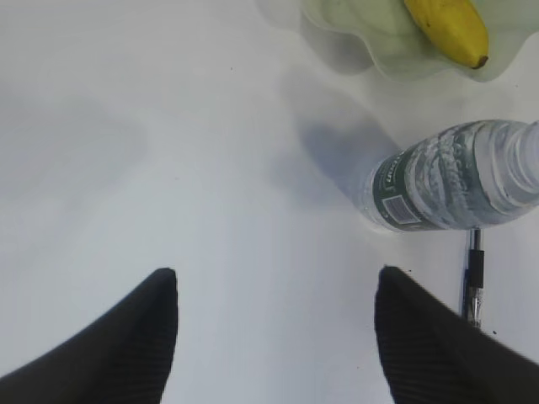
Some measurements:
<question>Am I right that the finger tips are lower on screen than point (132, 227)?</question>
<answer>Yes.</answer>
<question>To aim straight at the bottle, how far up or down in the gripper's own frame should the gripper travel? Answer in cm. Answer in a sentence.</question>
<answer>Looking through the wrist camera, the vertical separation between the gripper's forward line and the bottle is 0.4 cm up.</answer>
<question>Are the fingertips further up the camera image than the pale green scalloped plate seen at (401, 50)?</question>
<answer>No.</answer>
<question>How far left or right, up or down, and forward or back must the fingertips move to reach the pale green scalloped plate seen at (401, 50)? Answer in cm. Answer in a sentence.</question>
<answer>Along the gripper's own axes, the pale green scalloped plate is offset from the fingertips by 10.8 cm right, 5.5 cm up and 27.2 cm forward.</answer>
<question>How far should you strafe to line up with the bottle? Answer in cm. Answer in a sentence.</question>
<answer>Lining my fingers up with the bottle takes a sideways move of 9.7 cm right.</answer>
